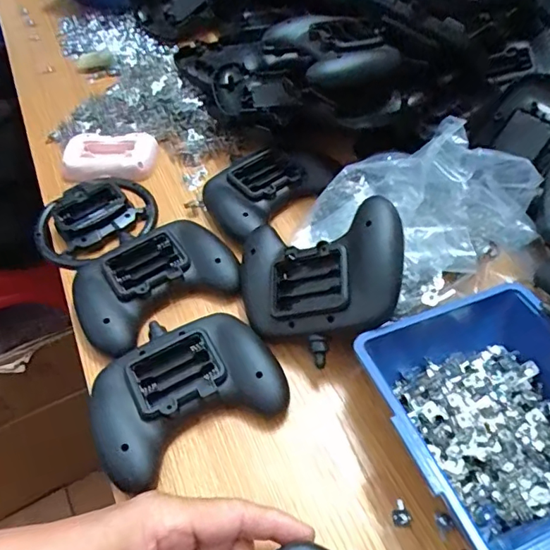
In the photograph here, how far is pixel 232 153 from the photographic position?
48.4cm

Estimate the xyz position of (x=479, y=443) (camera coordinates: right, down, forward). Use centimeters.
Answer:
(11.8, 9.7, 29.0)

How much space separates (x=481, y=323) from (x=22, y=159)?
55.4cm

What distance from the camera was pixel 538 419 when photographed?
0.295 metres

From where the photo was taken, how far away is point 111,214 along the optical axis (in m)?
0.426

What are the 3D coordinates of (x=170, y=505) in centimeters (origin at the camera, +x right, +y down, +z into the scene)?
(-4.9, 11.0, 23.9)

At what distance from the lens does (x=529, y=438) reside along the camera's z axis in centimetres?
28.7

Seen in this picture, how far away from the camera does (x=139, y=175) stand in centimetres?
46.8

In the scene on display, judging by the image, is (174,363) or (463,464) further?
(174,363)

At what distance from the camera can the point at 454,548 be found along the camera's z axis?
27.6 centimetres

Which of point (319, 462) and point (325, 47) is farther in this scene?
point (325, 47)

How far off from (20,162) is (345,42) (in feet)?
1.404

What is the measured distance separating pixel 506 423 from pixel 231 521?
168 millimetres

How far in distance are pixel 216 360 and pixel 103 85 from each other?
396mm

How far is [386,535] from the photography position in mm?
285

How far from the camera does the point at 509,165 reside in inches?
12.55

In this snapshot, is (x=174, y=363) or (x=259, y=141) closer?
(x=174, y=363)

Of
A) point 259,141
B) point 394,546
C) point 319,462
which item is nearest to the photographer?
point 394,546

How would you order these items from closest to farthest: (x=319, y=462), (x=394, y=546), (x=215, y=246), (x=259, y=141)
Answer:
(x=394, y=546)
(x=319, y=462)
(x=215, y=246)
(x=259, y=141)

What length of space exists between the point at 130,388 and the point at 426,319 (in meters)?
0.192

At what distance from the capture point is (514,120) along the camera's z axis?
40.7 centimetres

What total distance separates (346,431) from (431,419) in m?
0.055

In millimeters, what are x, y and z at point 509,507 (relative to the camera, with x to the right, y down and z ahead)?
(124, 123, 266)
